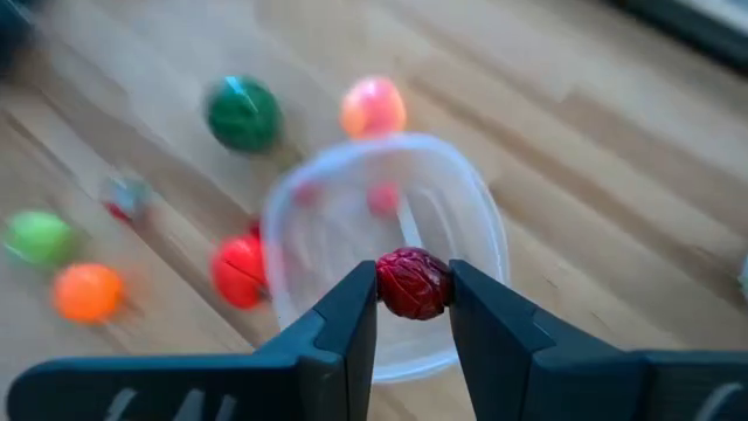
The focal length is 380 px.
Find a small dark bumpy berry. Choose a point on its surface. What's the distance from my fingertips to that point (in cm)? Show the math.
Where the fingertips would meet: at (420, 277), depth ~ 10.9 cm
Small dark bumpy berry: at (414, 275), depth ~ 10.1 cm
Forward = object depth - fingertip depth = 10.1 - 10.9 = -0.8 cm
Right of the fingertips ~ -0.3 cm
Down from the fingertips ~ -0.2 cm
Total distance = sqrt(forward**2 + right**2 + down**2) = sqrt((-0.8)**2 + (-0.3)**2 + (-0.2)**2) = 0.9 cm
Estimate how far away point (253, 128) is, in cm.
30.4
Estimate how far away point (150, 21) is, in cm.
38.7
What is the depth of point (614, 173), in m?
0.294
